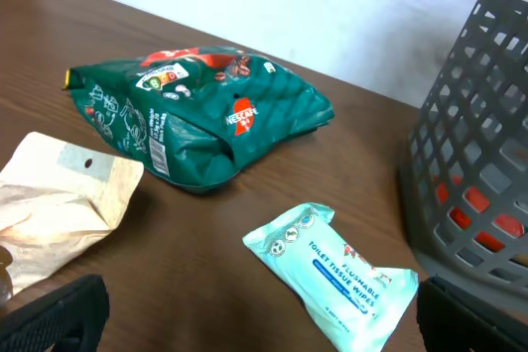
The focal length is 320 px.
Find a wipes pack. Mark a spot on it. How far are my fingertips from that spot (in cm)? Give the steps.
Where the fingertips would meet: pixel (258, 293), depth ~ 9.5 cm
Wipes pack: pixel (339, 273), depth ~ 22.5 cm
Ahead = object depth - fingertip depth = 22.5 - 9.5 = 13.0 cm
Right of the fingertips ~ 5.6 cm
Down from the fingertips ~ 3.2 cm
Total distance = sqrt(ahead**2 + right**2 + down**2) = sqrt(13.0**2 + 5.6**2 + 3.2**2) = 14.5 cm
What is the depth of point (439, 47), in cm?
52.9
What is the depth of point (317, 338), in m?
0.234
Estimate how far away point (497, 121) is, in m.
0.230
